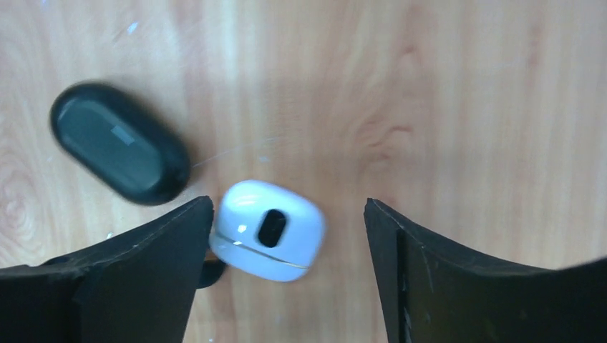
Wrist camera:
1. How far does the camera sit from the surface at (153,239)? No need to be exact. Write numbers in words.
nine centimetres
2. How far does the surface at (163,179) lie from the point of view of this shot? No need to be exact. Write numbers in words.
fourteen centimetres
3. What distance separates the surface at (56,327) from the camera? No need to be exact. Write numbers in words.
six centimetres
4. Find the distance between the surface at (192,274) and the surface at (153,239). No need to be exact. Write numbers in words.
four centimetres
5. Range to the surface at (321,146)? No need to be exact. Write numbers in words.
sixteen centimetres
